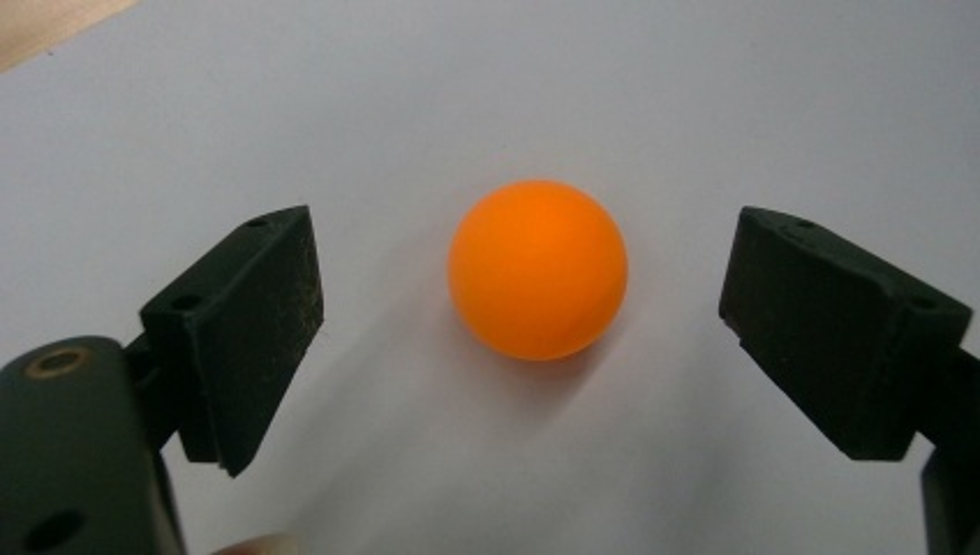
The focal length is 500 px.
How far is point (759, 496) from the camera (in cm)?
11.3
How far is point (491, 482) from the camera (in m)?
0.112
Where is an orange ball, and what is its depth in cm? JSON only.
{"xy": [539, 269], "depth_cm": 9.5}
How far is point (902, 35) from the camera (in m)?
0.175
